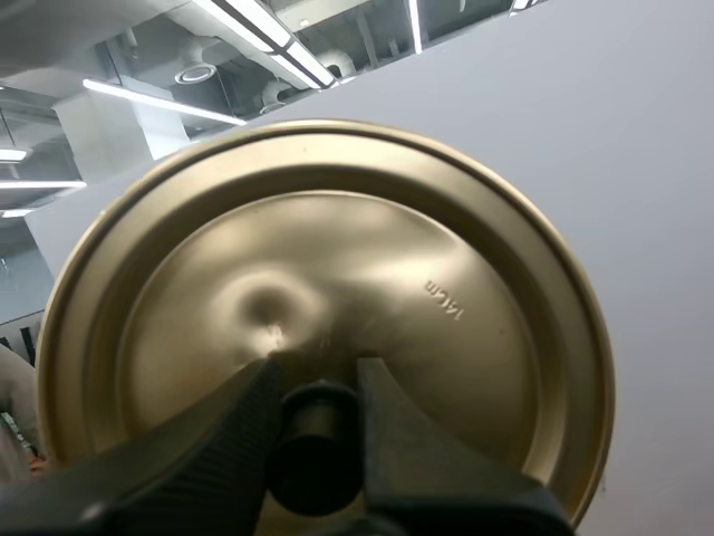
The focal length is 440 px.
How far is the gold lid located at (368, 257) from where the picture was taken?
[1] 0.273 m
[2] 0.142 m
[2]
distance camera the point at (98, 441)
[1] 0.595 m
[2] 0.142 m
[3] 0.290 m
[2]
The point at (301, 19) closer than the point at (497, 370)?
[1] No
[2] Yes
[1]
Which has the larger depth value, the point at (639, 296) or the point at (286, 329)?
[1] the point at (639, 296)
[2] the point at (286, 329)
[1]
